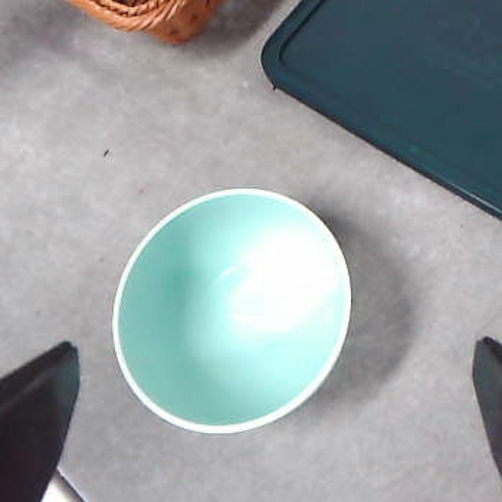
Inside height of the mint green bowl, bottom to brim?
Roughly 0.06 meters.
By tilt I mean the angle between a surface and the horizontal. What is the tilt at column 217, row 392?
Roughly 58 deg.
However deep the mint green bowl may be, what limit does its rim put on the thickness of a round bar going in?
Roughly 0.11 meters.
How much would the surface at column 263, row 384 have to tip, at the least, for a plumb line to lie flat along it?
Roughly 41 deg.
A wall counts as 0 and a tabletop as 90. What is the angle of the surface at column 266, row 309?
Roughly 90 deg.
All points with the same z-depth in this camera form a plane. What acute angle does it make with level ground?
Roughly 26 deg.
